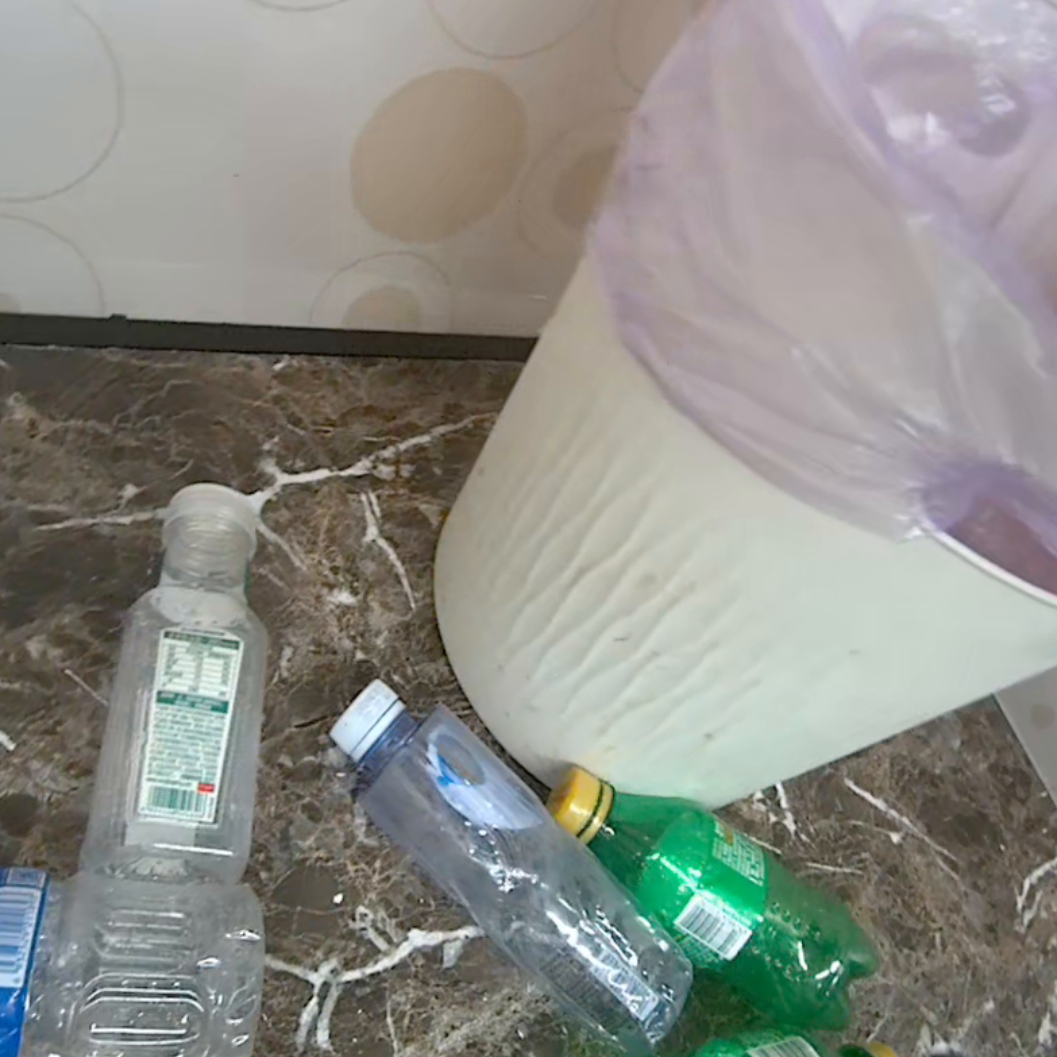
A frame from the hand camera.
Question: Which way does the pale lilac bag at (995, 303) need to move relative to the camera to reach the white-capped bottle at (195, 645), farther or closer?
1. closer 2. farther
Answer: 2

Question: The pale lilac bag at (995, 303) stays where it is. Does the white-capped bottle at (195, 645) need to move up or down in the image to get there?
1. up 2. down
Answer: 1

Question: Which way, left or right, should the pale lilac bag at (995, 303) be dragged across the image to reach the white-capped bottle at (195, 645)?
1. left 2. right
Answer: 1

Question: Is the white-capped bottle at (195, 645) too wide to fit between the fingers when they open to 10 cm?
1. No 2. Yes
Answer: 1

